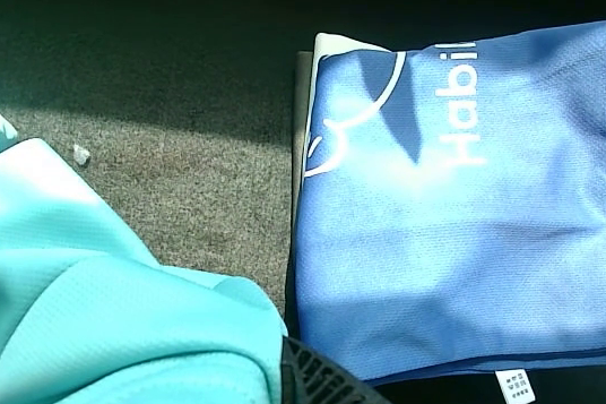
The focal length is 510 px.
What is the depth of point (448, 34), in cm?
31.6
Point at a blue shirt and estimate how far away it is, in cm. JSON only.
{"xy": [476, 212], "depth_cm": 22.0}
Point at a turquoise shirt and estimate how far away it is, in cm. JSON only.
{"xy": [104, 336], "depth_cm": 11.9}
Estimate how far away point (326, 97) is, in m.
0.238
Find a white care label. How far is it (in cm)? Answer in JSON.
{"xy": [516, 389], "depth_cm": 24.4}
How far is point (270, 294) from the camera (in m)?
0.262
